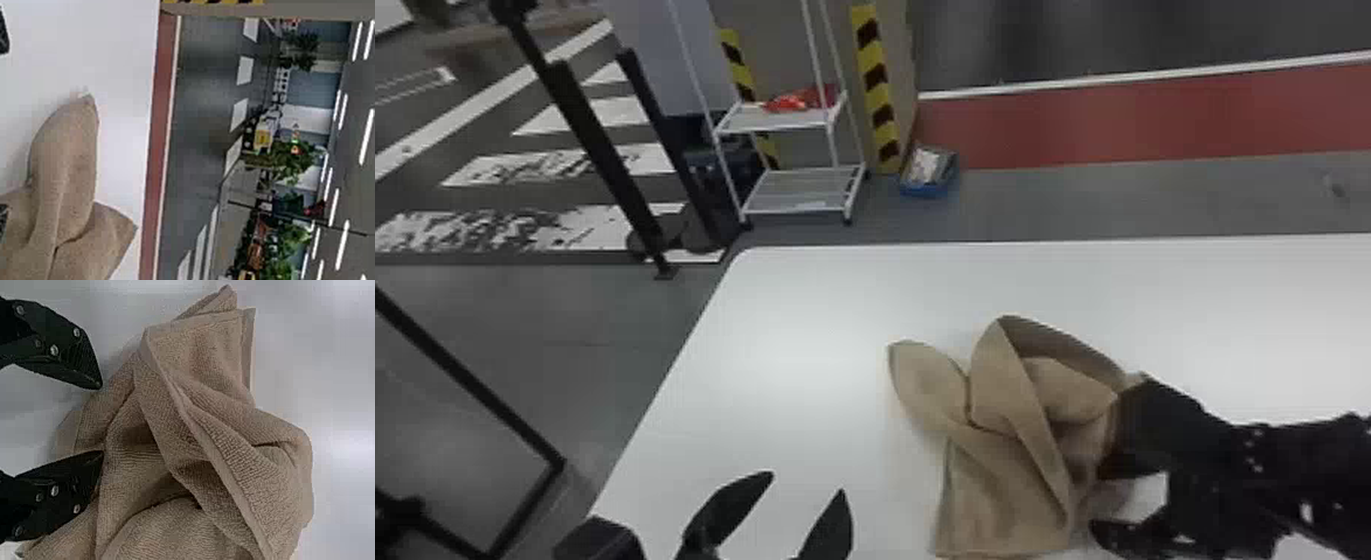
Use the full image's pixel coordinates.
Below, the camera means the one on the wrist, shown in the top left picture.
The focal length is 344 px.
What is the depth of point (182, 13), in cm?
281.2
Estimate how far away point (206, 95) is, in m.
4.55
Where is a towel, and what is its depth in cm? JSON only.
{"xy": [65, 193], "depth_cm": 35.8}
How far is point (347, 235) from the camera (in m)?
7.44
